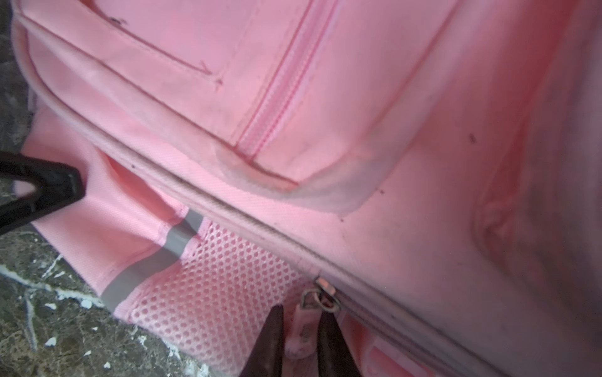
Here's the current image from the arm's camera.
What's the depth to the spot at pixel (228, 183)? 0.070 m
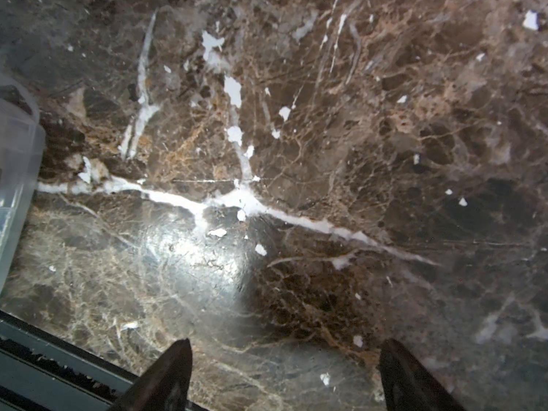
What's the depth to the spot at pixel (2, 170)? 0.135 m
